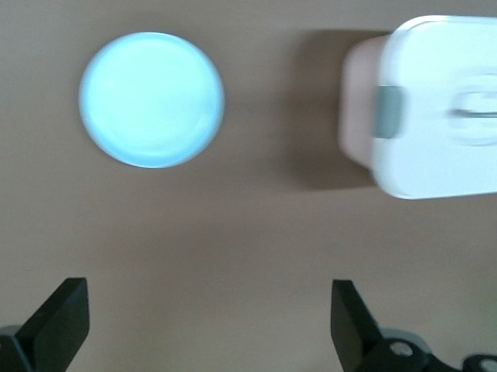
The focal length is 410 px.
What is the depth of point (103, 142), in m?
0.563
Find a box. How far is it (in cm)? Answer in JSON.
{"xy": [470, 105], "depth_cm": 54.7}
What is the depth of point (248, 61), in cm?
60.7
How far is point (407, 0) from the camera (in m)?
0.655
